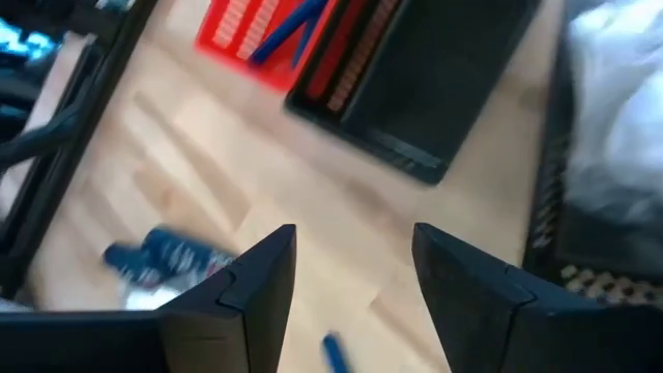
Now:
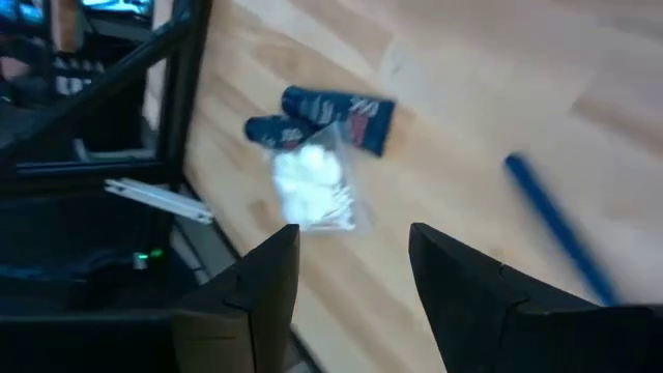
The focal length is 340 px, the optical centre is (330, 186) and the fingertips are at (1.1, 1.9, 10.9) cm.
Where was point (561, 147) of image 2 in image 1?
[361, 337]
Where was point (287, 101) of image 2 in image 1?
[152, 239]
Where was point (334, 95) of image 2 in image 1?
[195, 245]
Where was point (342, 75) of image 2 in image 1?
[208, 224]
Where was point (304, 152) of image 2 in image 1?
[159, 294]
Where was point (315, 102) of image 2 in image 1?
[177, 248]
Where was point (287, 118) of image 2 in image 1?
[149, 256]
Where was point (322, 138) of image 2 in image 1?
[179, 285]
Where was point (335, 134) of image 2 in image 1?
[191, 283]
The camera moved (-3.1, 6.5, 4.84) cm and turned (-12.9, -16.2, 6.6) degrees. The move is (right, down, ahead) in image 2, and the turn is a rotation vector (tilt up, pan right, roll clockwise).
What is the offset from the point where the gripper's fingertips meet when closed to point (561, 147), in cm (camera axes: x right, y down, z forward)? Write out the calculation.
Same point in image 1: (361, 337)
Lens distortion: small
With the camera's turn undone = (361, 337) rotated by (12.9, 16.2, -6.6) degrees = (471, 250)
Parallax in y = 250 - 147 = 103 px
Pixels from centre = 250 - 186 = 64 px
Depth = (focal length * move down - pixels from centre * move ahead) / parallax = (340 * 6.5 - 64 * 4.84) / 103 = (2210 - 309.76) / 103 = 1900.24 / 103 = 18.4 cm
Right of the camera: about 12.7 cm
Down from the camera: about -2.1 cm
Offset = (right, down, depth) - fingertips = (12.7, -2.1, 18.4) - (1.1, 1.9, 10.9) = (11.6, -4.0, 7.5) cm
Is that point where the fingertips would close? no
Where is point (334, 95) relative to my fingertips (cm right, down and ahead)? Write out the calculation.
Same point in image 1: (195, 245)
Lens distortion: small
With the camera's turn undone = (195, 245) rotated by (12.9, 16.2, -6.6) degrees = (302, 175)
Parallax in y = 175 - 95 = 80 px
Pixels from centre = 175 - 186 = -11 px
Depth = (focal length * move down - pixels from centre * move ahead) / parallax = (340 * 6.5 - (-11) * 4.84) / 80 = (2210 - (-53.24)) / 80 = 2263.24 / 80 = 28.3 cm
Right of the camera = (x - centre x) * depth / focal length = (334 - 330) * 28.3 / 340 = 0.3 cm
Down from the camera = (y - centre y) * depth / focal length = (95 - 186) * 28.3 / 340 = -7.6 cm
Offset = (right, down, depth) - fingertips = (0.3, -7.6, 28.3) - (1.1, 1.9, 10.9) = (-0.8, -9.5, 17.4) cm
Is that point where the fingertips would close? no
